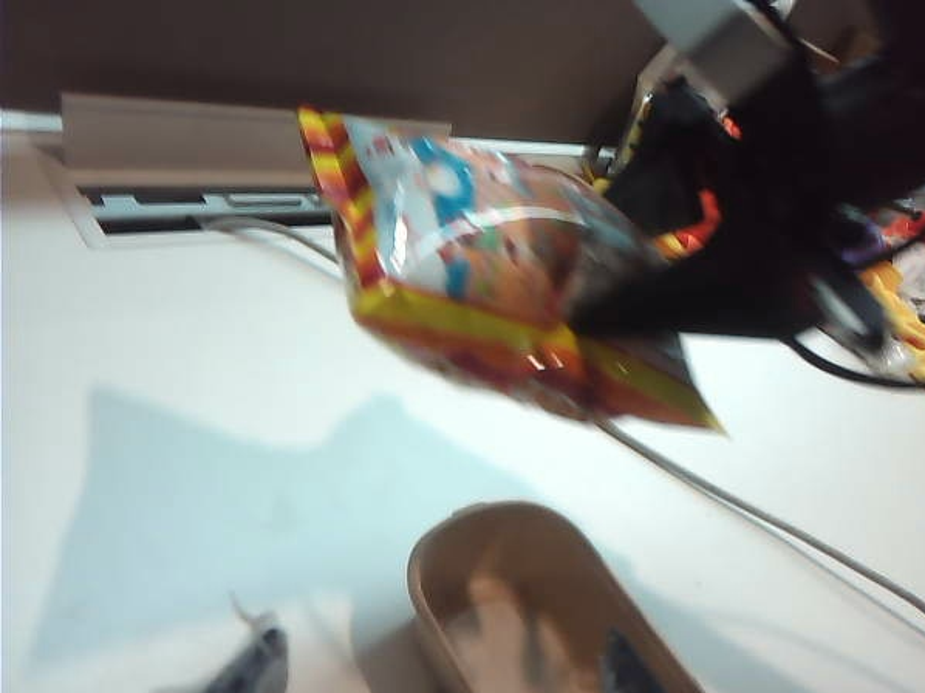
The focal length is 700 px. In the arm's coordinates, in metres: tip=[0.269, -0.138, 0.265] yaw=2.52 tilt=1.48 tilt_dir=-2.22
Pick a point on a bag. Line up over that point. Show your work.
Bag: at (464, 248)
Spot straight below the gripper: below the image
Offset right in the image ≈ -0.003 m
Offset up in the image ≈ 0.145 m
Image right, in the arm's axes = (cos(yaw), sin(yaw)) = (cos(2.52), sin(2.52)) = (-0.813, 0.582)
Image up, in the arm's axes = (-sin(yaw), cos(yaw)) = (-0.582, -0.813)
Move = offset right × image right + offset up × image up = -0.003 × (-0.813, 0.582) + 0.145 × (-0.582, -0.813) = (-0.082, -0.120) m
New position = tip + move = (0.269, -0.138) + (-0.082, -0.120) = (0.187, -0.258) m
Length of the move = √((-0.082)² + (-0.120)²) = 0.145 m
Lined up already (within 0.02 m)? 0.145 ≥ 0.02, so no
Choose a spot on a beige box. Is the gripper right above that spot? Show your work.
Beige box: at (426, 596)
Spot straight below the gripper: below the image
Offset right in the image ≈ 0.030 m
Offset up in the image ≈ 0.166 m
Image right, in the arm's axes = (cos(yaw), sin(yaw)) = (cos(2.52), sin(2.52)) = (-0.813, 0.582)
Image up, in the arm's axes = (-sin(yaw), cos(yaw)) = (-0.582, -0.813)
Move = offset right × image right + offset up × image up = 0.030 × (-0.813, 0.582) + 0.166 × (-0.582, -0.813) = (-0.121, -0.117) m
New position = tip + move = (0.269, -0.138) + (-0.121, -0.117) = (0.148, -0.255) m
Length of the move = √((-0.121)² + (-0.117)²) = 0.168 m
Lined up (within 0.02 m)? 0.168 ≥ 0.02, so no
